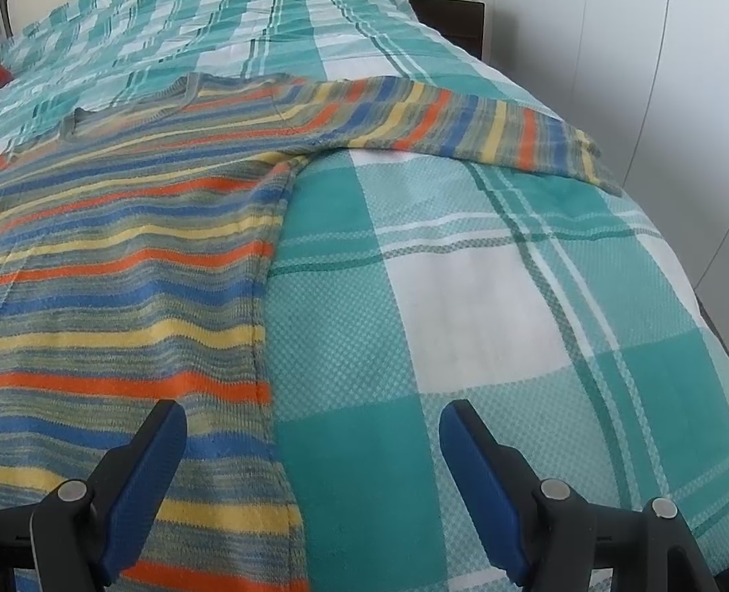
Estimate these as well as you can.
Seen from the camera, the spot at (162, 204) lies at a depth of 0.241 m.
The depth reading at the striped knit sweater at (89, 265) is 0.202 m.
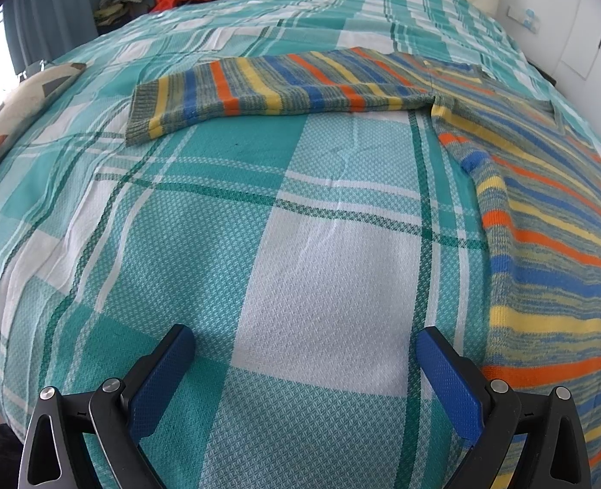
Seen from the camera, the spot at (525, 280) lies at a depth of 0.098 m.
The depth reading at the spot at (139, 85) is 0.159 m.
